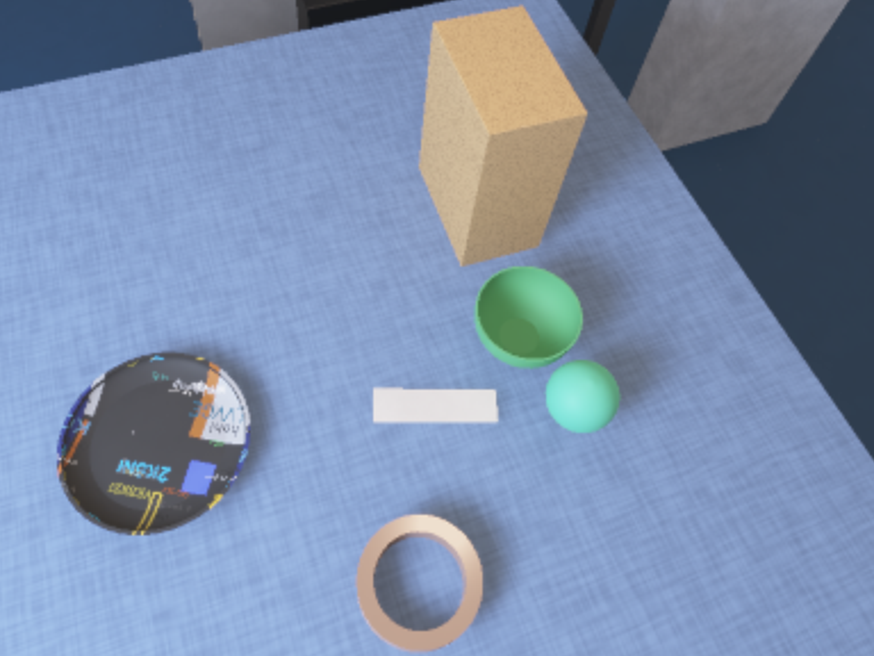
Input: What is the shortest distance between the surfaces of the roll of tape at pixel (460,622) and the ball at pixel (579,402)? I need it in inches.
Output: 5 in
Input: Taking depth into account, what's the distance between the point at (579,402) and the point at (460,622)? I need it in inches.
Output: 8 in
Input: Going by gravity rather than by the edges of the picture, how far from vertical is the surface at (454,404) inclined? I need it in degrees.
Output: 90°
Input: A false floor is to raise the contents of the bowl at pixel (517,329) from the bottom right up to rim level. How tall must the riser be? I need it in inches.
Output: 2 in
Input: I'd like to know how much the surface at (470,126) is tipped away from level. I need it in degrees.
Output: 89°
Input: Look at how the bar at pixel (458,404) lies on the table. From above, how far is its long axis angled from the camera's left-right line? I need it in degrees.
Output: 2°
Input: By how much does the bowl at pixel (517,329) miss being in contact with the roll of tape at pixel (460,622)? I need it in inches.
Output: 6 in
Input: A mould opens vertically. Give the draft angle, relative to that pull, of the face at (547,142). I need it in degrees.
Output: 0°
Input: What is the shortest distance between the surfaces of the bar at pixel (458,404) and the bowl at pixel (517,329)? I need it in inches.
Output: 1 in
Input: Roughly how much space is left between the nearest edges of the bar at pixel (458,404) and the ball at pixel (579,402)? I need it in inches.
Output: 2 in
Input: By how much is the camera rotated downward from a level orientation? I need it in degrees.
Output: 63°
